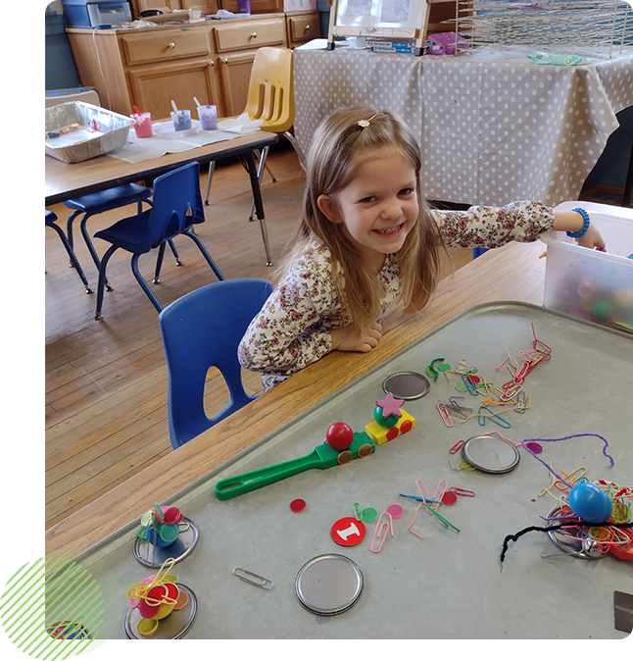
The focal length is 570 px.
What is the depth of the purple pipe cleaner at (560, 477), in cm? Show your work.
Edge pixels: (521, 447), (607, 440)
Actual span ≈ 10.8 cm
Apparent span = √((607 - 521)² + (447 - 440)²) = 86 px
Depth = focal length · actual span / apparent span = 570 · 10.8 / 86 = 71.6 cm
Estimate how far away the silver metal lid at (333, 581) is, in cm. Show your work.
Edge pixels: (294, 584), (363, 584)
Actual span ≈ 6.9 cm
Apparent span = 363 - 294 = 69 px
Depth = focal length · actual span / apparent span = 570 · 6.9 / 69 = 57.0 cm
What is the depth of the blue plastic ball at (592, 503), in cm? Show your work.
Edge pixels: (568, 503), (612, 503)
Actual span ≈ 4.5 cm
Apparent span = 612 - 568 = 44 px
Depth = focal length · actual span / apparent span = 570 · 4.5 / 44 = 58.3 cm
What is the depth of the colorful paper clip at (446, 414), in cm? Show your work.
Edge pixels: (438, 401), (450, 427)
Actual span ≈ 3.9 cm
Apparent span = √((450 - 438)² + (427 - 401)²) = 29 px
Depth = focal length · actual span / apparent span = 570 · 3.9 / 29 = 76.7 cm
